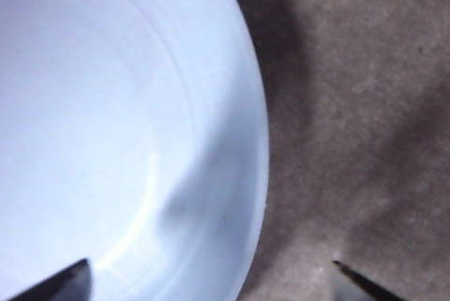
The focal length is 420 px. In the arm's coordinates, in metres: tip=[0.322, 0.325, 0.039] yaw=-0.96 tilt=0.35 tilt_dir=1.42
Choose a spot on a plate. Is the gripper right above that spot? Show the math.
Plate: pixel (90, 116)
Where the gripper would land: (217, 269)
Offset right in the image ≈ -0.051 m
Offset up in the image ≈ 0.049 m
Image right, in the arm's axes = (cos(yaw), sin(yaw)) = (cos(-0.96), sin(-0.96)) = (0.574, -0.819)
Image up, in the arm's axes = (-sin(yaw), cos(yaw)) = (0.819, 0.574)
Move = offset right × image right + offset up × image up = -0.051 × (0.574, -0.819) + 0.049 × (0.819, 0.574) = (0.011, 0.070) m
Target = tip + move = (0.322, 0.325) + (0.011, 0.070) = (0.333, 0.395) m
Distance to move = √(0.011² + 0.070²) = 0.071 m
Lined up (within 0.02 m)? 0.071 ≥ 0.02, so no
